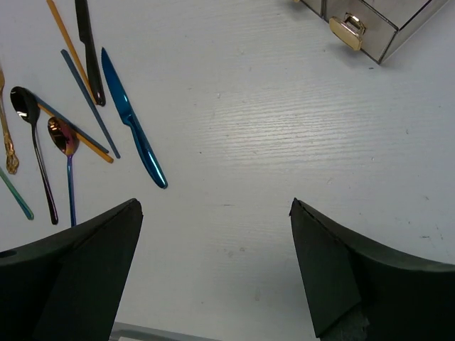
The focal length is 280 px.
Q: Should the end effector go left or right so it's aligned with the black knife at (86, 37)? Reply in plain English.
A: Pretty sure it's left.
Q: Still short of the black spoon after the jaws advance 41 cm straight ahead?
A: Nope.
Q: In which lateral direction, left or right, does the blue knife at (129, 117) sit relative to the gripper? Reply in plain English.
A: Hmm, left.
